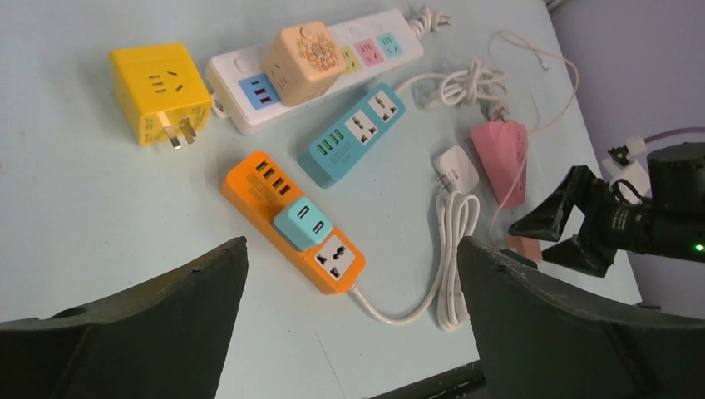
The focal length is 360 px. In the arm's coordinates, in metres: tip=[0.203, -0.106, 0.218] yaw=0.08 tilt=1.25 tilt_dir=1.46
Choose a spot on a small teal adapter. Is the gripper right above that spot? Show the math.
Small teal adapter: at (303, 223)
Spot straight below the gripper: (239, 287)
Offset right in the image ≈ 0.032 m
Offset up in the image ≈ 0.047 m
Image right, in the arm's axes = (cos(yaw), sin(yaw)) = (cos(0.08), sin(0.08)) = (0.997, 0.080)
Image up, in the arm's axes = (-sin(yaw), cos(yaw)) = (-0.080, 0.997)
Move = offset right × image right + offset up × image up = 0.032 × (0.997, 0.080) + 0.047 × (-0.080, 0.997) = (0.028, 0.049) m
New position = tip + move = (0.203, -0.106) + (0.028, 0.049) = (0.231, -0.057) m
Length of the move = √(0.028² + 0.049²) = 0.056 m
Lined up (within 0.02 m)? 0.056 ≥ 0.02, so no
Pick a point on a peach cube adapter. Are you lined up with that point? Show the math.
Peach cube adapter: at (309, 58)
Spot straight below the gripper: (239, 287)
Offset right in the image ≈ 0.025 m
Offset up in the image ≈ 0.200 m
Image right, in the arm's axes = (cos(yaw), sin(yaw)) = (cos(0.08), sin(0.08)) = (0.997, 0.080)
Image up, in the arm's axes = (-sin(yaw), cos(yaw)) = (-0.080, 0.997)
Move = offset right × image right + offset up × image up = 0.025 × (0.997, 0.080) + 0.200 × (-0.080, 0.997) = (0.009, 0.201) m
New position = tip + move = (0.203, -0.106) + (0.009, 0.201) = (0.212, 0.095) m
Length of the move = √(0.009² + 0.201²) = 0.201 m
Lined up (within 0.02 m)? 0.201 ≥ 0.02, so no
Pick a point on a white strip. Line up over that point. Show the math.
White strip: at (226, 78)
Spot straight below the gripper: (239, 287)
Offset right in the image ≈ -0.038 m
Offset up in the image ≈ 0.193 m
Image right, in the arm's axes = (cos(yaw), sin(yaw)) = (cos(0.08), sin(0.08)) = (0.997, 0.080)
Image up, in the arm's axes = (-sin(yaw), cos(yaw)) = (-0.080, 0.997)
Move = offset right × image right + offset up × image up = -0.038 × (0.997, 0.080) + 0.193 × (-0.080, 0.997) = (-0.053, 0.189) m
New position = tip + move = (0.203, -0.106) + (-0.053, 0.189) = (0.150, 0.083) m
Length of the move = √((-0.053)² + 0.189²) = 0.196 m
Lined up before moving (within 0.02 m)? 0.196 ≥ 0.02, so no
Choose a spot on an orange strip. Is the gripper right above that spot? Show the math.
Orange strip: at (265, 194)
Spot straight below the gripper: (239, 287)
Offset right in the image ≈ 0.010 m
Offset up in the image ≈ 0.083 m
Image right, in the arm's axes = (cos(yaw), sin(yaw)) = (cos(0.08), sin(0.08)) = (0.997, 0.080)
Image up, in the arm's axes = (-sin(yaw), cos(yaw)) = (-0.080, 0.997)
Move = offset right × image right + offset up × image up = 0.010 × (0.997, 0.080) + 0.083 × (-0.080, 0.997) = (0.003, 0.084) m
New position = tip + move = (0.203, -0.106) + (0.003, 0.084) = (0.206, -0.022) m
Length of the move = √(0.003² + 0.084²) = 0.084 m
Lined up (within 0.02 m)? 0.084 ≥ 0.02, so no
